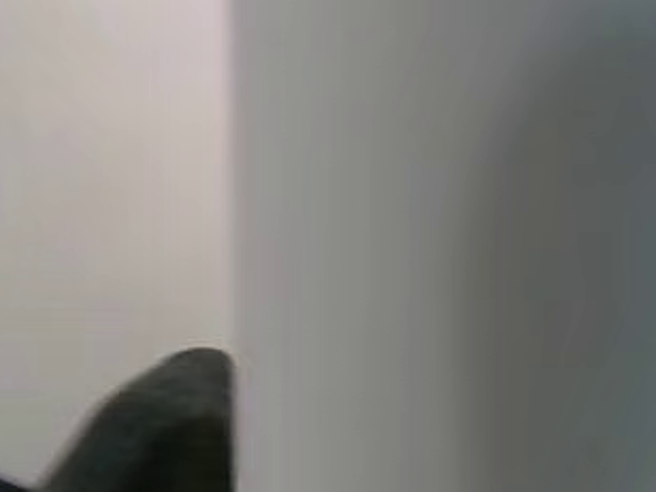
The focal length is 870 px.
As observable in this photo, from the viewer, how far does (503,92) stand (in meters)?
0.087

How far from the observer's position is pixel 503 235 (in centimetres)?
6.9

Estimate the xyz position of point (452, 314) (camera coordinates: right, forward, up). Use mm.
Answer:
(10, 71, -6)

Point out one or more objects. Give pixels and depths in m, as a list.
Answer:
- leg (563,288): 0.066 m

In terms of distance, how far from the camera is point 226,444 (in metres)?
0.076

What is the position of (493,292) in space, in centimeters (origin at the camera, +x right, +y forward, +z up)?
(1.3, 6.8, -0.4)

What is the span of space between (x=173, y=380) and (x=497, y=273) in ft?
0.110

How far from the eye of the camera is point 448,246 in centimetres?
7.4

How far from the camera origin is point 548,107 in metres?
0.071

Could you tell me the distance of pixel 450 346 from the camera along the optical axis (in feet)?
0.234

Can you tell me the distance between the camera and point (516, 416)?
6.6 cm

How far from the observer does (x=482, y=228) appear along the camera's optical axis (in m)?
0.070
